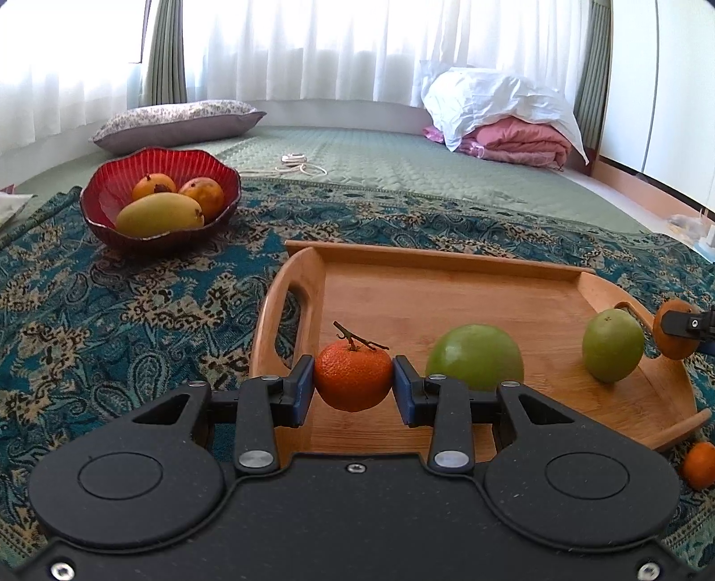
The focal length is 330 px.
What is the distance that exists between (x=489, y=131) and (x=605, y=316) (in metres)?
1.181

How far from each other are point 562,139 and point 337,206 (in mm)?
1210

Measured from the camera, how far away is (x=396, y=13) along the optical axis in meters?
1.178

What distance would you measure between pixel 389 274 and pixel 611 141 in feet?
5.466

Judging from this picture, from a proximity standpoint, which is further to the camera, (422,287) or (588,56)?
(588,56)

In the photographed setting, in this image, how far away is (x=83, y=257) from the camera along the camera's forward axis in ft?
1.009

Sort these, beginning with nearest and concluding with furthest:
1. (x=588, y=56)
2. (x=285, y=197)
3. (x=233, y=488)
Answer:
1. (x=233, y=488)
2. (x=285, y=197)
3. (x=588, y=56)

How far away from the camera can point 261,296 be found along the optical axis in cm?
27.8

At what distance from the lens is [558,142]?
1142mm

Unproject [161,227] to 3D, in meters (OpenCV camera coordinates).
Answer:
(-0.211, -0.059, 0.316)

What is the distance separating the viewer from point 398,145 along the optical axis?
117.1 centimetres

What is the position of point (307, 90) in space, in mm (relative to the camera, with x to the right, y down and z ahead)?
(-231, -908, 1394)

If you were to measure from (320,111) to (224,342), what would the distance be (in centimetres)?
150.9

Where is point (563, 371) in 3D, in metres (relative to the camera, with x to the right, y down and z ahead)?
(0.166, 0.072, 0.222)

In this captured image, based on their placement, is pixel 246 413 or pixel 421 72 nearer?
pixel 246 413

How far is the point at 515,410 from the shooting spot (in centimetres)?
7.9

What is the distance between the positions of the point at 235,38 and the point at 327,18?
0.455m

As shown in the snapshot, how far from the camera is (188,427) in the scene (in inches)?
2.69

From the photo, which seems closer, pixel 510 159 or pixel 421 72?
pixel 510 159

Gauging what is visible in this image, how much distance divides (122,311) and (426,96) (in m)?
1.502

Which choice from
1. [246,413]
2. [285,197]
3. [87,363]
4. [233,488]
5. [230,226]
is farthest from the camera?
[285,197]

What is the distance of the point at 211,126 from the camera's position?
3.449 ft

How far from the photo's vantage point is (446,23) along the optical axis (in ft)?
3.922
